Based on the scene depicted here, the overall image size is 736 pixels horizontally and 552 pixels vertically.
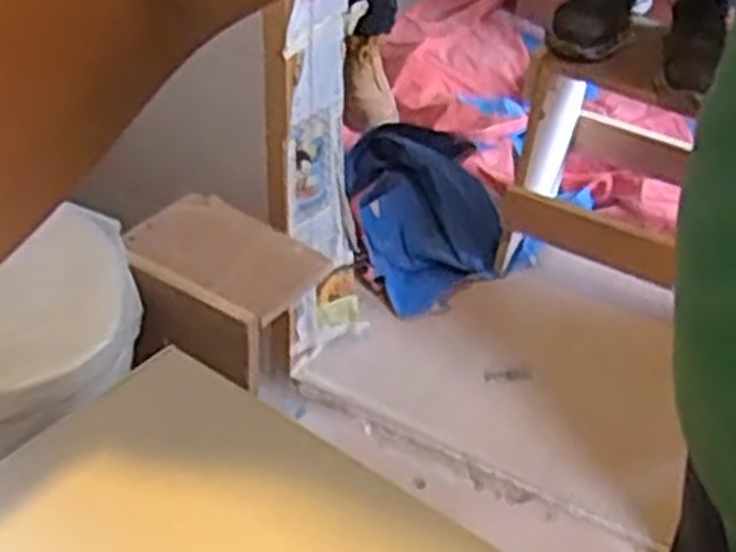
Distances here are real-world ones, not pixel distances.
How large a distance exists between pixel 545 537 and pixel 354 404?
1.205ft

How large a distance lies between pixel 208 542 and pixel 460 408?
129.5cm

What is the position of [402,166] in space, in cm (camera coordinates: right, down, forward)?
(6.9, -21.2, 191.4)

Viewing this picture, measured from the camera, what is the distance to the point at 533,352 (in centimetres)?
166.7

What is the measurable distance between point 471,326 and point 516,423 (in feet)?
0.723

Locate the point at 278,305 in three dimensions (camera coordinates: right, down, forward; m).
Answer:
(-0.109, 0.037, 1.222)

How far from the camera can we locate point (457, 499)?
4.831ft

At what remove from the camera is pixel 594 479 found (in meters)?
1.465

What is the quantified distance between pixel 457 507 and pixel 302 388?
32.0 centimetres

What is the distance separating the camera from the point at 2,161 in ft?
0.798

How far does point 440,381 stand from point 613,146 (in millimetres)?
664

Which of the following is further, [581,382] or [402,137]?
[402,137]

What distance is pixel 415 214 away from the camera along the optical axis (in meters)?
1.836

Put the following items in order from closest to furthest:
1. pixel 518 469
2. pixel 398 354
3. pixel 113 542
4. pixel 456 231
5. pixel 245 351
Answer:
1. pixel 113 542
2. pixel 245 351
3. pixel 518 469
4. pixel 398 354
5. pixel 456 231

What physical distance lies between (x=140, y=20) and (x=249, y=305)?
0.942 m

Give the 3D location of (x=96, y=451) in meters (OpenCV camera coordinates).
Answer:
(-0.089, 0.058, 0.332)

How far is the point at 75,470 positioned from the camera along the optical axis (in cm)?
32.3

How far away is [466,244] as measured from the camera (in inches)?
71.90

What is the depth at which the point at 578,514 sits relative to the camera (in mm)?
1436

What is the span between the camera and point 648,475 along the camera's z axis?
1.459 meters

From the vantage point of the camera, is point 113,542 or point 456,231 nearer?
point 113,542

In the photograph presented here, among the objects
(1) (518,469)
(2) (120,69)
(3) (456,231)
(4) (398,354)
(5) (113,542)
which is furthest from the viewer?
(3) (456,231)

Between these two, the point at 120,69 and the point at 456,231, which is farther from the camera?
the point at 456,231
